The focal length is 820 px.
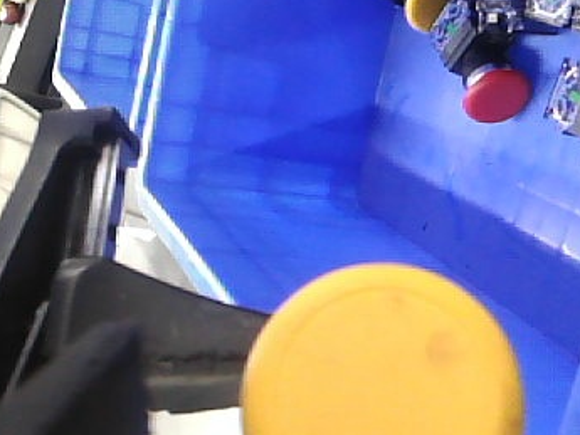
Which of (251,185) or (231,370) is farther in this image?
(251,185)

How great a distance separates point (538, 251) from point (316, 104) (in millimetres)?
216

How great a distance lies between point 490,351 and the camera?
10.3 centimetres

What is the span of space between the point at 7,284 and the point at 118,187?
38 millimetres

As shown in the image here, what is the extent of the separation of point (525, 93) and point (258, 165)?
8.42 inches

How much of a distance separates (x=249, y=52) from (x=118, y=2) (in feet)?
1.342

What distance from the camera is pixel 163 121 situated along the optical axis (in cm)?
54.2

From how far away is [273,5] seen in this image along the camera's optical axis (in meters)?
0.538

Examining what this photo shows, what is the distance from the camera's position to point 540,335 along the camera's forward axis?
0.403 meters

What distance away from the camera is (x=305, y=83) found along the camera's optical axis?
0.562m

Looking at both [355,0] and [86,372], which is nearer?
[86,372]

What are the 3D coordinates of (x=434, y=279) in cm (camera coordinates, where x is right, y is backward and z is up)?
(1.9, -10.8, -0.8)

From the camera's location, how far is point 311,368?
10.5 cm

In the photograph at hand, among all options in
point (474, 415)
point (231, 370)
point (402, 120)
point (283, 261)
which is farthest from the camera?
point (402, 120)

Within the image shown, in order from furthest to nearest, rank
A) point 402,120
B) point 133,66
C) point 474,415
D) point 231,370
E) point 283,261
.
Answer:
point 133,66
point 402,120
point 283,261
point 231,370
point 474,415

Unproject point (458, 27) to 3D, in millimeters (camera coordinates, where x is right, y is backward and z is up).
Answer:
(92, -442, 105)

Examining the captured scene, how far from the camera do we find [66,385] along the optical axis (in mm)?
98

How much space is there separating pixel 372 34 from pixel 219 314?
42.1cm

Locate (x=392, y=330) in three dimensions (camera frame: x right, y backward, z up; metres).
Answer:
(0.013, -0.105, -0.014)

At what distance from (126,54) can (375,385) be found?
2.835 ft

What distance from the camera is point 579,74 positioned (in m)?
0.359

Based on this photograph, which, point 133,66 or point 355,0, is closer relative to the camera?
point 355,0

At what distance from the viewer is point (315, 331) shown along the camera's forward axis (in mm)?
106
